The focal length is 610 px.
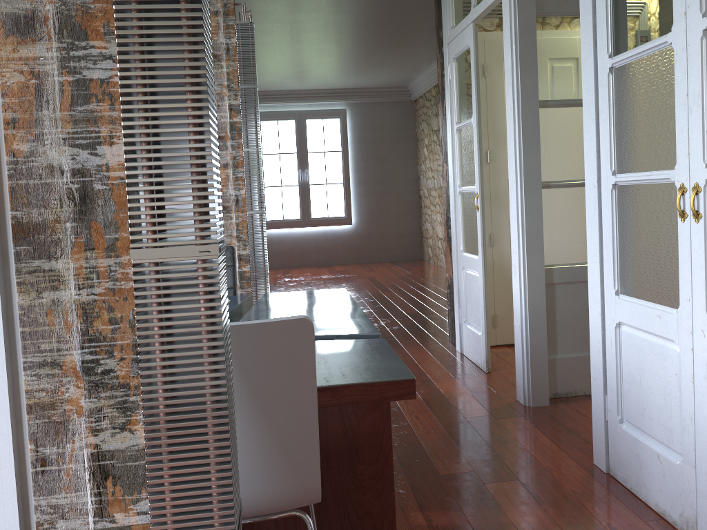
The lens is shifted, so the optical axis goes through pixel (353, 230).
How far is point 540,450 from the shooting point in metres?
2.68

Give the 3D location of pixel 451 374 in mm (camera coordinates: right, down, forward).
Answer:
(619, 910, 3874)

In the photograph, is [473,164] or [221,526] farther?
[473,164]

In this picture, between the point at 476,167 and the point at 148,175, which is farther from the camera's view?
the point at 476,167

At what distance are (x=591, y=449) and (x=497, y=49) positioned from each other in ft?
9.31

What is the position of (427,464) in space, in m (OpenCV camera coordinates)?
(0.31, 0.99, 2.61)

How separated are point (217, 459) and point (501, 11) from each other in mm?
4243

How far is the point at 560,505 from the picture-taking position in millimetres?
2210

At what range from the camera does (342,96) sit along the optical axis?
34.2 ft

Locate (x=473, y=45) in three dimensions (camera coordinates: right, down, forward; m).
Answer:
(0.73, -1.13, 3.75)

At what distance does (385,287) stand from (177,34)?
7007 millimetres

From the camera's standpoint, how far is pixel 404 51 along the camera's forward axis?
25.9 feet

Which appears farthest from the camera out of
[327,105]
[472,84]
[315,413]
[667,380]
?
[327,105]

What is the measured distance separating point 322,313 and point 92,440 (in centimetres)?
181

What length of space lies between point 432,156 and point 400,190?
47.0 inches

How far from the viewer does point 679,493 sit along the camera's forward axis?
1996 mm

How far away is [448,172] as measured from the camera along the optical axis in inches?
177

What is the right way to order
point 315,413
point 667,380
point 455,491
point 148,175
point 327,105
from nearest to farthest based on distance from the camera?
point 148,175 → point 315,413 → point 667,380 → point 455,491 → point 327,105

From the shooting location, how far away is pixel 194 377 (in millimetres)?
815

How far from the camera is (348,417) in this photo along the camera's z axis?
2.07 meters

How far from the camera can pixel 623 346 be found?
2293 mm

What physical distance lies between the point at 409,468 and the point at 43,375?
6.68 ft

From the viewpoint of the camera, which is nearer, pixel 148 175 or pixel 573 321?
pixel 148 175
